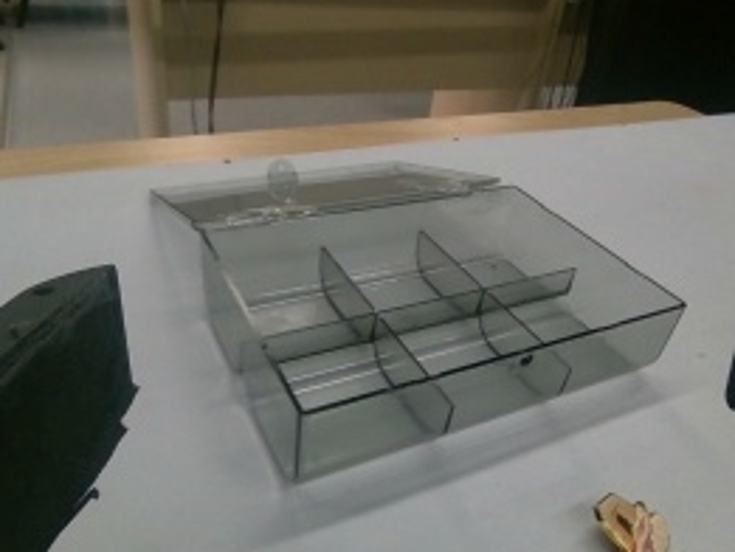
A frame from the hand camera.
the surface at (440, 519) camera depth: 21.6 cm
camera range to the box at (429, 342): 28.8 cm
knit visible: no
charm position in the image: (632, 542)
